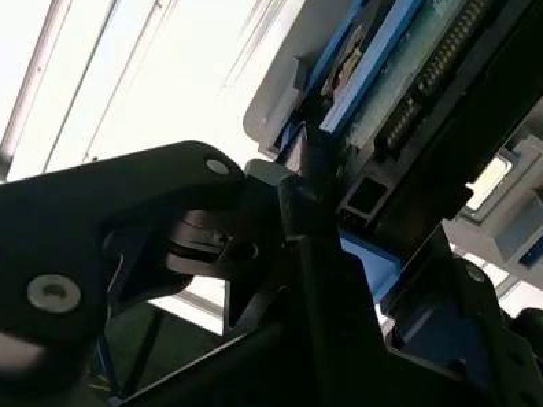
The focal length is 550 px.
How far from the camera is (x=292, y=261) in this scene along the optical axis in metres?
0.10

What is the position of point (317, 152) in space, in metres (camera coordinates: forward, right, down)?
(0.143, 0.012, -0.013)

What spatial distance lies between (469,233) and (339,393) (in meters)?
0.23

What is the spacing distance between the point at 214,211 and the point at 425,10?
0.07 m

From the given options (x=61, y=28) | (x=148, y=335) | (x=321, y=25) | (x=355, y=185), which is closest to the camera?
(x=355, y=185)

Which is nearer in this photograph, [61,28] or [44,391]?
[44,391]

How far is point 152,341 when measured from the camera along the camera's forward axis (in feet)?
4.44

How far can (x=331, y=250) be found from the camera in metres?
0.10

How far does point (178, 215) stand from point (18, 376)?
4.5 cm

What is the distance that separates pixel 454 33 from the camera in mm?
105

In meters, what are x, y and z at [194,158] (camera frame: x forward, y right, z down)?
(0.113, -0.016, -0.009)

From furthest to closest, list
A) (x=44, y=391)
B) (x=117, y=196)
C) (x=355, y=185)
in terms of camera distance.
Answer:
(x=355, y=185)
(x=117, y=196)
(x=44, y=391)

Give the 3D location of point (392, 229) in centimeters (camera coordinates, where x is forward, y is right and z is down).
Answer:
(11.9, 2.7, 0.6)

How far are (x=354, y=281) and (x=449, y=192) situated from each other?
3.4cm

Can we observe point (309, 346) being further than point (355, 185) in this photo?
No

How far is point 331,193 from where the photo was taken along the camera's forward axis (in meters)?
0.12

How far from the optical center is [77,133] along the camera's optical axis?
292 mm

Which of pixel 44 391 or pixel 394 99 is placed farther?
pixel 394 99

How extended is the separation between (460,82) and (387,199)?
0.093ft

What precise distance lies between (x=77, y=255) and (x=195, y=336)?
1469 mm

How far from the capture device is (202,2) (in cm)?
24.9

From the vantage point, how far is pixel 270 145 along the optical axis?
0.27 meters

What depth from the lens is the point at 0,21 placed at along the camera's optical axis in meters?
0.26
